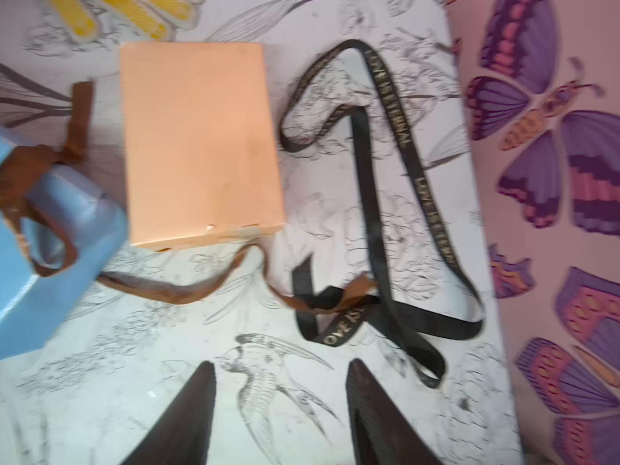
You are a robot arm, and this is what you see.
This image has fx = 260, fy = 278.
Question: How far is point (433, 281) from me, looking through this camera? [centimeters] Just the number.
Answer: 33.6

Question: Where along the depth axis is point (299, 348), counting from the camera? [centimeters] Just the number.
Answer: 28.3

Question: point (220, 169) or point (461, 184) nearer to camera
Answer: point (220, 169)

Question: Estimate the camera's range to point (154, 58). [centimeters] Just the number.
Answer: 21.2

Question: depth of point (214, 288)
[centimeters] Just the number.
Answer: 26.4

